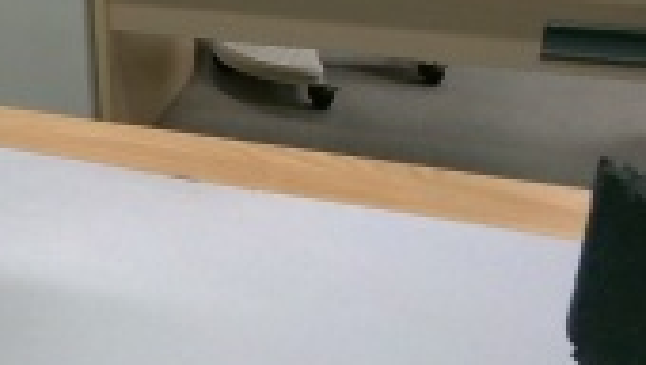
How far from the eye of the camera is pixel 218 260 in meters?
0.400

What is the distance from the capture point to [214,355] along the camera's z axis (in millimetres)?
341

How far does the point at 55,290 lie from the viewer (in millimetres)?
365

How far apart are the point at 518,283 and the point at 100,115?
133.7 cm

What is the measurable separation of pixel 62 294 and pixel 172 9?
121.5 cm

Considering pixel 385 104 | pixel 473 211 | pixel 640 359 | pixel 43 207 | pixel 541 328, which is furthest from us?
pixel 385 104

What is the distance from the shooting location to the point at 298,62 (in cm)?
199.6

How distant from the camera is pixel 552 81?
2308 millimetres

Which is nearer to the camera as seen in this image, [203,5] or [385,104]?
[203,5]

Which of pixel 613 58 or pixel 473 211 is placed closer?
pixel 473 211

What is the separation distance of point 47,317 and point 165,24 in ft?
4.078

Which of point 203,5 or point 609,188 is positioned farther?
point 203,5

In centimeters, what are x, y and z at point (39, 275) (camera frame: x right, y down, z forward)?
(-13.3, 4.5, 37.5)

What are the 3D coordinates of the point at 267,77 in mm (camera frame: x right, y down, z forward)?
(-138, -254, 2019)

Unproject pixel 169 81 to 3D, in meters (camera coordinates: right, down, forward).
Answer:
(-0.375, -0.245, 1.978)

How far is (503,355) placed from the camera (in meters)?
0.362

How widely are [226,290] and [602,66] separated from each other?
3.843ft

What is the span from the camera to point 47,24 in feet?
4.987

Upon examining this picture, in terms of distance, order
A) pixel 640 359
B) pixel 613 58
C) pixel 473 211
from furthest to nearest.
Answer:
pixel 613 58 > pixel 473 211 > pixel 640 359

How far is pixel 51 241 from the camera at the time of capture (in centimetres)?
39.9

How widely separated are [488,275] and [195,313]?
0.452 ft

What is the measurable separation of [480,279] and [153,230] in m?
0.157

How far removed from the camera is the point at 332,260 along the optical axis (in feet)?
1.340
